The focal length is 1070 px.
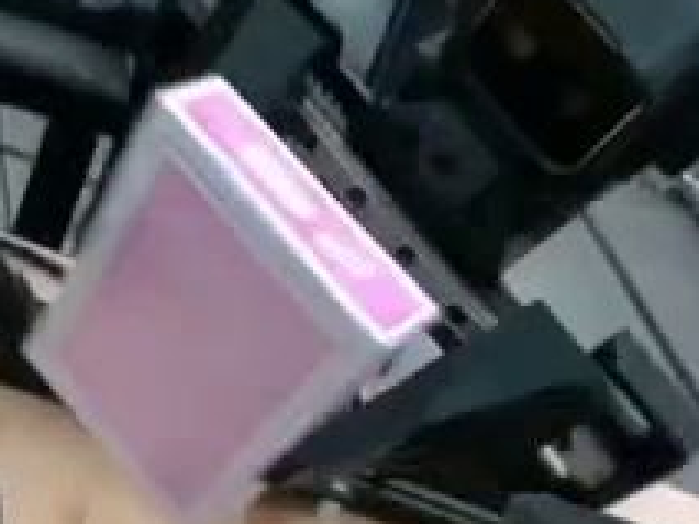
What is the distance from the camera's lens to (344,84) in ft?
0.959

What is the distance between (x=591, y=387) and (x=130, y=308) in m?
0.107

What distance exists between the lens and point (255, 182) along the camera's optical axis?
0.685 feet

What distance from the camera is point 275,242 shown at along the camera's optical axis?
0.205 m

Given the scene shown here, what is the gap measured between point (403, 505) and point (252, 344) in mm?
467

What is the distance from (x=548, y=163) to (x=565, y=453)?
0.239 ft

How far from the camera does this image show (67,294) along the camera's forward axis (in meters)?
0.247

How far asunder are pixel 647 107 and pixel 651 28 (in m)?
0.017

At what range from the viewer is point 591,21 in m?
0.258

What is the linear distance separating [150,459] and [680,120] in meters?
0.145

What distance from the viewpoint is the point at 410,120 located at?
290 millimetres

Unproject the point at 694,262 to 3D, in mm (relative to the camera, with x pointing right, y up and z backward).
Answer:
(1440, -16, -4945)

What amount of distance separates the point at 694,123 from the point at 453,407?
8.6 centimetres

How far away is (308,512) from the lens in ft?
2.081

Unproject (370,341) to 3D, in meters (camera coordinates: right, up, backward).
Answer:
(0.003, -0.015, -0.200)

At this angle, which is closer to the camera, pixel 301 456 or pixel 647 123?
pixel 301 456

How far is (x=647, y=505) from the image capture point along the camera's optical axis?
2.649 ft

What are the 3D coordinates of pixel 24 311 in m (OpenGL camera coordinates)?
(-0.188, -0.028, -0.600)

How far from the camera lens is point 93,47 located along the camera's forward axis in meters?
0.998
